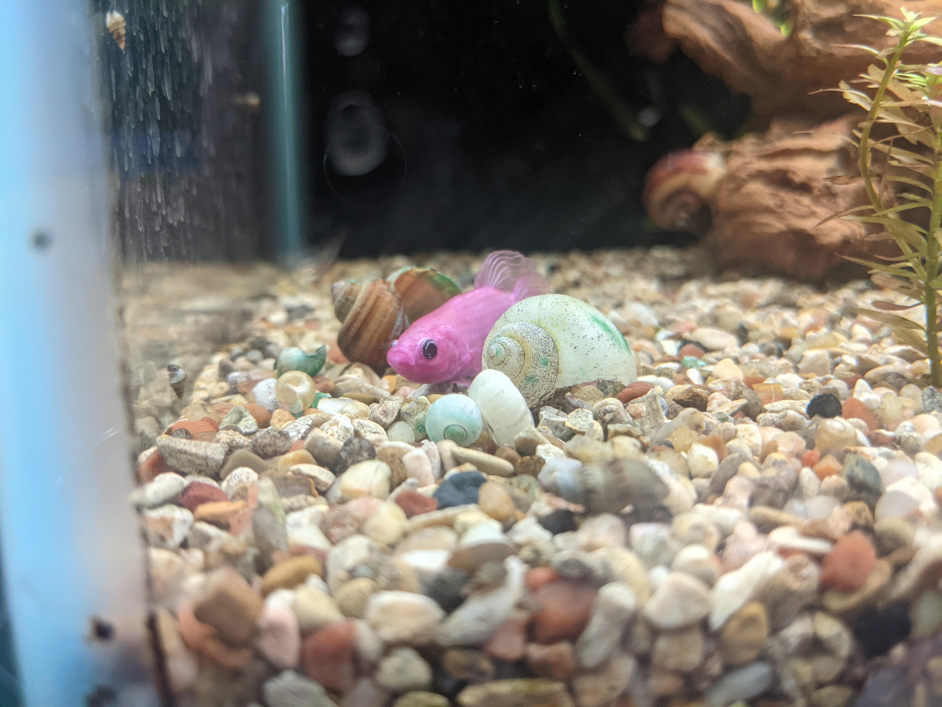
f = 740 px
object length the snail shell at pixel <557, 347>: 1.1 inches
